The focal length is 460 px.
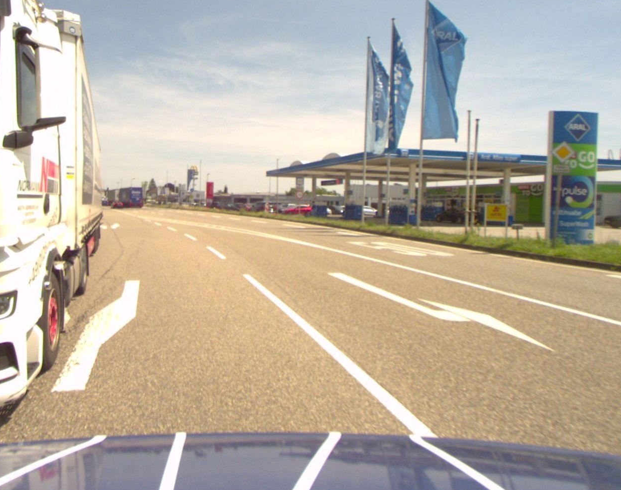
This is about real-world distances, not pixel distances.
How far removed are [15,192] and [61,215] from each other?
84.8 inches

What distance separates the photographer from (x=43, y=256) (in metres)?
3.74

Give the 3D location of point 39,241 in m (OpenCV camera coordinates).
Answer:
(-2.34, 0.00, 3.53)

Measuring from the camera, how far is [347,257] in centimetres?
1351

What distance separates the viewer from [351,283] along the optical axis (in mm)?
9638

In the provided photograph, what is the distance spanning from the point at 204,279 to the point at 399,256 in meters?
6.52

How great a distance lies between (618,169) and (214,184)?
1695 inches

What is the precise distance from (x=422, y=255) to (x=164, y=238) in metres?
10.3

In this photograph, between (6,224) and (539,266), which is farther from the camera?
(539,266)

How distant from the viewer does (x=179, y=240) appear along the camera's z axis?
18.2 m

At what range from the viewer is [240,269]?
1114cm

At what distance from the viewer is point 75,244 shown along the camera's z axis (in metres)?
5.26

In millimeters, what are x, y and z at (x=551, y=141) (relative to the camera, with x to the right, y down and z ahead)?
(6133, -2847, 14346)

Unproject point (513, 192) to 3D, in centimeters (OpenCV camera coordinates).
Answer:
(1917, -548, 5297)

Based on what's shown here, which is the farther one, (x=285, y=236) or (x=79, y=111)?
(x=285, y=236)

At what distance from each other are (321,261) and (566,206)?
6.78 meters

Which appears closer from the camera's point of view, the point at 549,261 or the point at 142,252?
the point at 549,261

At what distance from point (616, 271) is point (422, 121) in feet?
34.3

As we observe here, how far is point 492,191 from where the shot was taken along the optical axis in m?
55.2

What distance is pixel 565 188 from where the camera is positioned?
1451 centimetres

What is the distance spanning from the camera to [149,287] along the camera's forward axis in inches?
335

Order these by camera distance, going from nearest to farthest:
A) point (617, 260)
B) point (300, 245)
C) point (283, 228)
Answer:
point (617, 260)
point (300, 245)
point (283, 228)

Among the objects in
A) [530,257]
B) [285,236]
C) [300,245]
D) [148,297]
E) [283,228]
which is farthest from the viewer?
[283,228]
